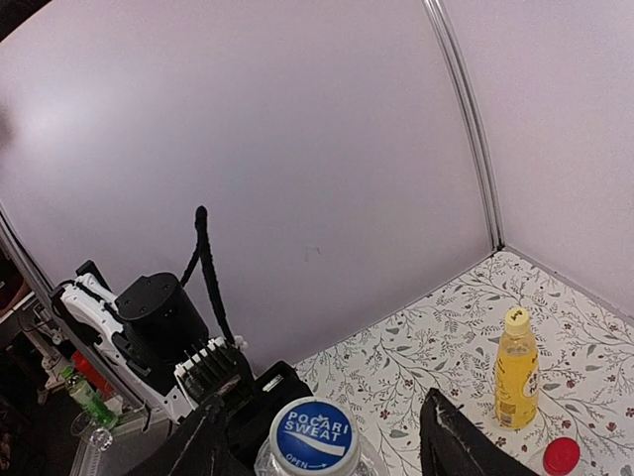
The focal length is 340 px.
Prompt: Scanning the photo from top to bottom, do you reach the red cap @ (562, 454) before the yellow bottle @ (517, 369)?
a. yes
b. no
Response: b. no

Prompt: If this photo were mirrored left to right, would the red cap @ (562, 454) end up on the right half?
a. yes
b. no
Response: b. no

